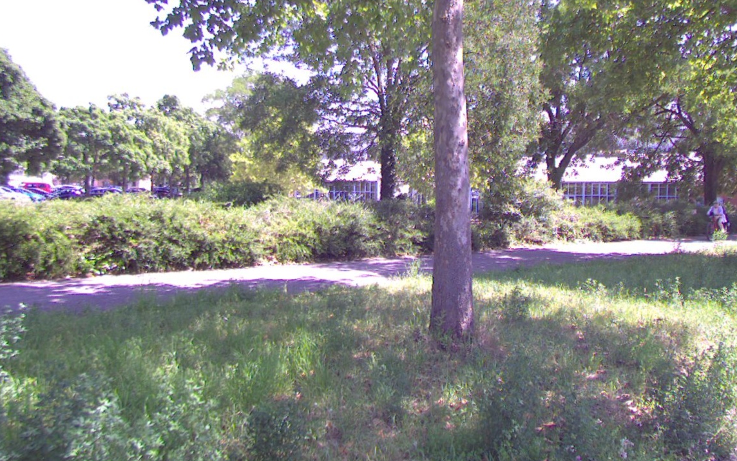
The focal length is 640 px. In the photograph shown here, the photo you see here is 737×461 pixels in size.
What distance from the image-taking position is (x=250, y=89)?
20329 mm

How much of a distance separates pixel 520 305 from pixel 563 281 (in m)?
3.31

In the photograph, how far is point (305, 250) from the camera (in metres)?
13.7

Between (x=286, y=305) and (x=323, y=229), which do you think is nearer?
(x=286, y=305)

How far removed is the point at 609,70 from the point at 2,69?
34352 millimetres

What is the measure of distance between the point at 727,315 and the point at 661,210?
832 inches

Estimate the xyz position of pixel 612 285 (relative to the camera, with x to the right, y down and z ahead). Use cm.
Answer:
(378, 81, 989)

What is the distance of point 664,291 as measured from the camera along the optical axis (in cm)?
863

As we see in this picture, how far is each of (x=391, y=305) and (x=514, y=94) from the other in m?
12.0

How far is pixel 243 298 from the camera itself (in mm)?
8382

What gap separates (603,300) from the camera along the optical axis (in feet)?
27.6

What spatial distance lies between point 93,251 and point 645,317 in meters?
8.84

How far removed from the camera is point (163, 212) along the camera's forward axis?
1205 centimetres

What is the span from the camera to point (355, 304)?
319 inches

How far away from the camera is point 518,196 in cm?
2047

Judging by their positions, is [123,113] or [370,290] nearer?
[370,290]

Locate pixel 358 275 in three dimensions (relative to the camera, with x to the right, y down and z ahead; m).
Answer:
(-0.18, 0.79, 11.68)

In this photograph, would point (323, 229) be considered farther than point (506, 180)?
No

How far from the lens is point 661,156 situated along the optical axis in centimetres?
4332

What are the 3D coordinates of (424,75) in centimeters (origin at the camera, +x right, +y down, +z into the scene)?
(164, -434, 1844)

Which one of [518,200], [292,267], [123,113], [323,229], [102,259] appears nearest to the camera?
[102,259]

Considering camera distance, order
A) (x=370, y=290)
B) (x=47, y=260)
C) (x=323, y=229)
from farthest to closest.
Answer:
(x=323, y=229)
(x=47, y=260)
(x=370, y=290)

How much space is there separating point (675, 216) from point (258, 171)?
101 feet
